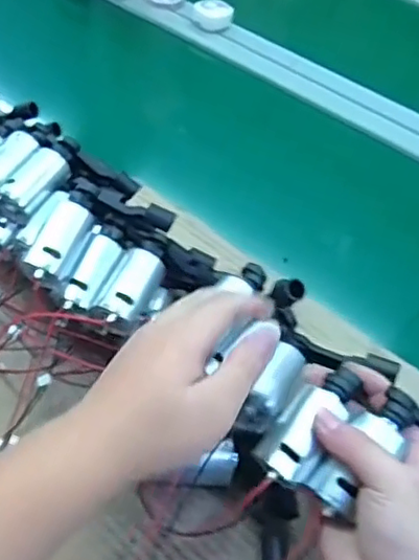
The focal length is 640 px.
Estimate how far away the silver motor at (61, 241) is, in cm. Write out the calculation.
Endpoints: (85, 197), (30, 275)
True span ≈ 7.0 cm
Span in the image = sqrt((85 - 30)^2 + (275 - 197)^2) = 95 px
Distance from the camera = focal length * true span / span in the image = 640 * 7.0 / 95 = 47.2 cm
